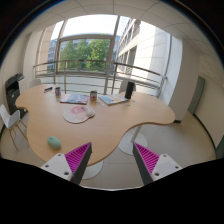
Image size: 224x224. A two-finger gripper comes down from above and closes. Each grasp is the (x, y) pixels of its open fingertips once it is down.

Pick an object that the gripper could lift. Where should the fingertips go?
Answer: [[49, 147], [58, 138]]

